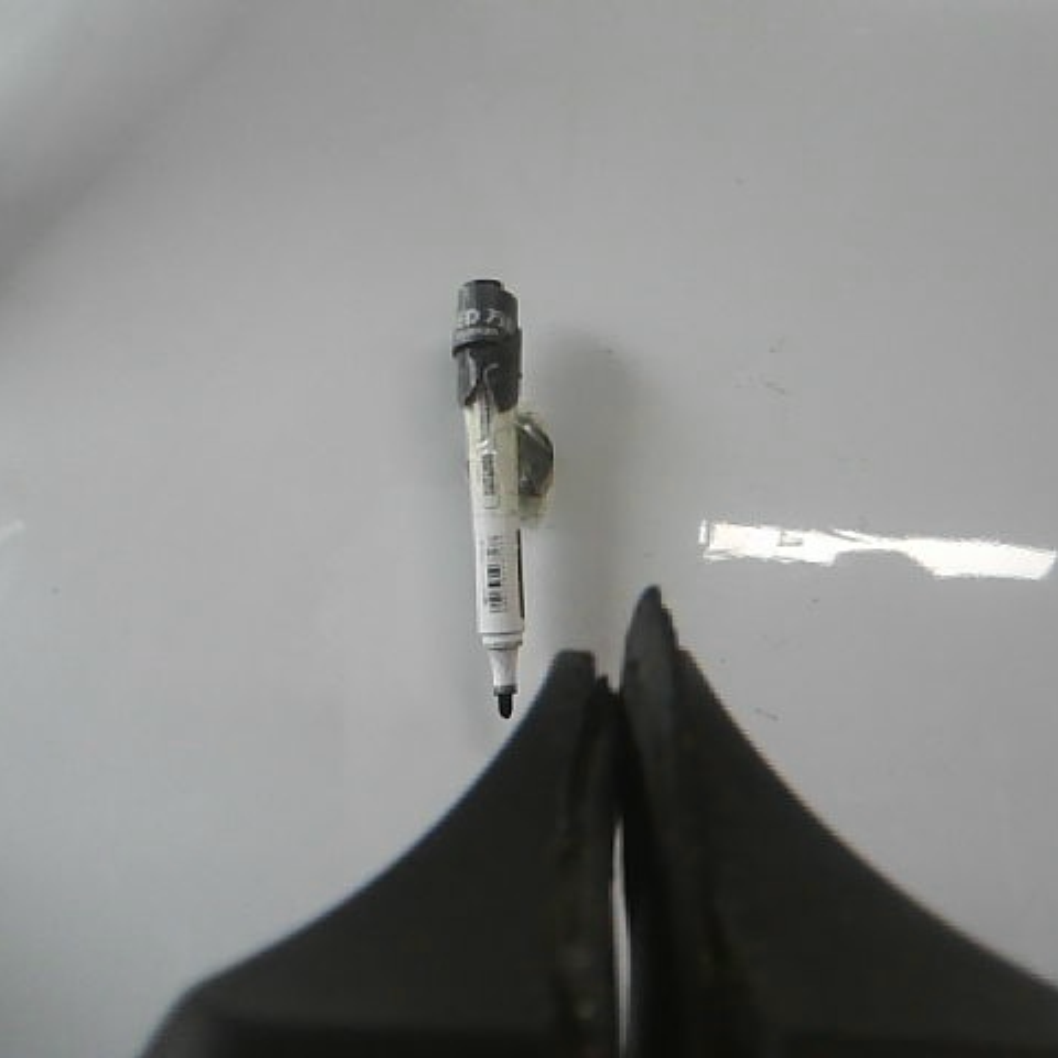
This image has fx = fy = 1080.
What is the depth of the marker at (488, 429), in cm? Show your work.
Actual size ≈ 12.8 cm
Opposite edges: (486, 280), (492, 681)
Apparent size = √((492 - 486)² + (681 - 280)²) = 401 px
Depth = focal length × actual size / apparent size = 1080 × 12.8 / 401 = 34.5 cm
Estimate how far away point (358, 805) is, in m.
0.344
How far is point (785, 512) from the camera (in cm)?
35.7
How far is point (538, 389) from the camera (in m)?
0.364
